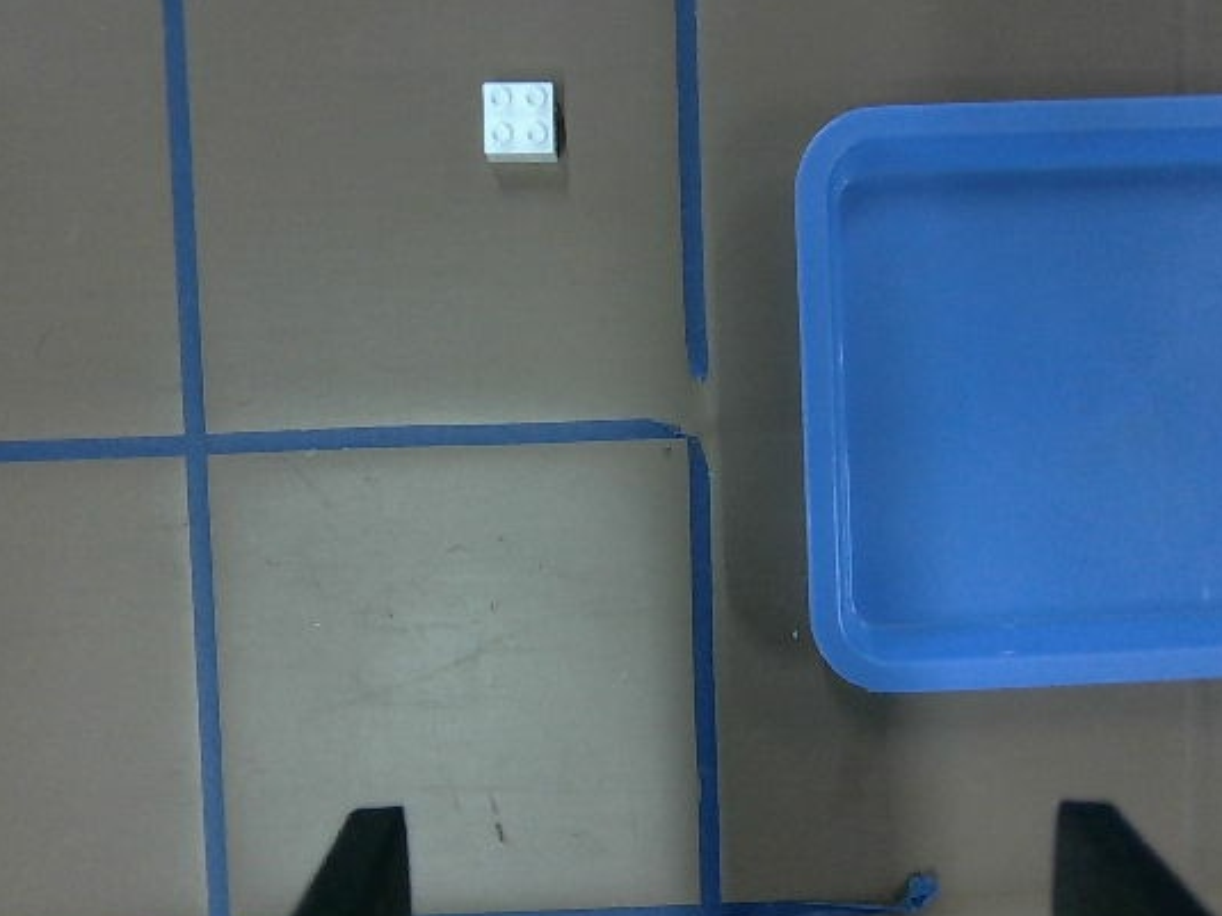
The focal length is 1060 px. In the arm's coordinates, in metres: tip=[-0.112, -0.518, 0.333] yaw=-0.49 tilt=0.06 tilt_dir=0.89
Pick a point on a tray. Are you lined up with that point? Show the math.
Tray: pixel (1092, 316)
Spot straight below the gripper: (673, 521)
Gap right in the image ≈ 0.198 m
Gap up in the image ≈ 0.096 m
Image right, in the arm's axes = (cos(yaw), sin(yaw)) = (cos(-0.49), sin(-0.49)) = (0.882, -0.471)
Image up, in the arm's axes = (-sin(yaw), cos(yaw)) = (0.471, 0.882)
Move = gap right · image right + gap up · image up = 0.198 · (0.882, -0.471) + 0.096 · (0.471, 0.882) = (0.220, -0.009) m
Target = tip + move = (-0.112, -0.518) + (0.220, -0.009) = (0.108, -0.527) m
Distance to move = √(0.220² + (-0.009)²) = 0.220 m
Lined up (within 0.02 m)? 0.220 ≥ 0.02, so no
